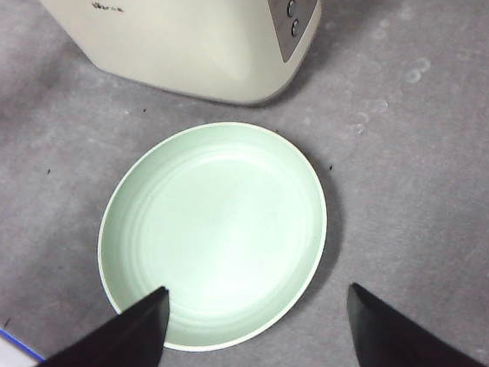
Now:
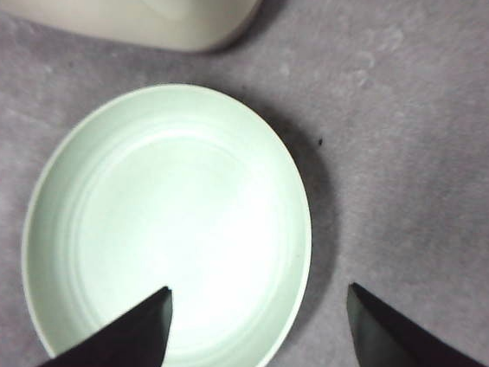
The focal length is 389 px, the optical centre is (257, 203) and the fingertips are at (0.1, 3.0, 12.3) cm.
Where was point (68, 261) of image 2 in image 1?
[131, 247]
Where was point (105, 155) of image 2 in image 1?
[169, 171]
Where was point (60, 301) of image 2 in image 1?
[122, 274]
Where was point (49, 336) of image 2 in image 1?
[115, 296]
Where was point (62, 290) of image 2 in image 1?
[125, 266]
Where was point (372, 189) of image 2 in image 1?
[367, 199]
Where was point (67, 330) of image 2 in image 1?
[127, 295]
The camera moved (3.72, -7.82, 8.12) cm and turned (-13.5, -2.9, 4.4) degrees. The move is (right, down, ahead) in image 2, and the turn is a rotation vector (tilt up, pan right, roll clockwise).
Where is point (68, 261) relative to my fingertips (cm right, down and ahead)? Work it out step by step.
In image 1: (131, 247)
Lens distortion: small
Corrected for the turn = (131, 247) rotated by (13.5, 2.9, -4.4) degrees = (153, 164)
Shift in y = 164 - 261 = -97 px
Pixels from centre = 164 - 203 = -39 px
Depth = (focal length * move down - pixels from centre * move ahead) / shift = (389 * (-7.82) - (-39) * 8.12) / (-97) = (-3041.98 - (-316.68)) / (-97) = -2725.3 / (-97) = 28.1 cm
Right of the camera = (x - centre x) * depth / focal length = (68 - 257) * 28.1 / 389 = -13.7 cm
Down from the camera = (y - centre y) * depth / focal length = (261 - 203) * 28.1 / 389 = 4.2 cm
Offset = (right, down, depth) - fingertips = (-13.7, 4.2, 28.1) - (0.1, 3.0, 12.3) = (-13.8, 1.2, 15.8) cm
If I closed now, would that point be between the fingertips? no
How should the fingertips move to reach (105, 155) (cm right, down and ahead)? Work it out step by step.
In image 1: (169, 171)
Lens distortion: small
Corrected for the turn = (169, 171) rotated by (13.5, 2.9, -4.4) degrees = (180, 83)
Shift in x = 180 - 105 = 75 px
Pixels from centre = 180 - 257 = -77 px
Depth = (focal length * move right - pixels from centre * move ahead) / shift = (389 * 3.72 - (-77) * 8.12) / 75 = (1447.08 - (-625.24)) / 75 = 2072.32 / 75 = 27.6 cm
Right of the camera = (x - centre x) * depth / focal length = (105 - 257) * 27.6 / 389 = -10.8 cm
Down from the camera = (y - centre y) * depth / focal length = (155 - 203) * 27.6 / 389 = -3.4 cm
Offset = (right, down, depth) - fingertips = (-10.8, -3.4, 27.6) - (0.1, 3.0, 12.3) = (-10.9, -6.4, 15.3) cm
If I closed now, would that point be between the fingertips? no
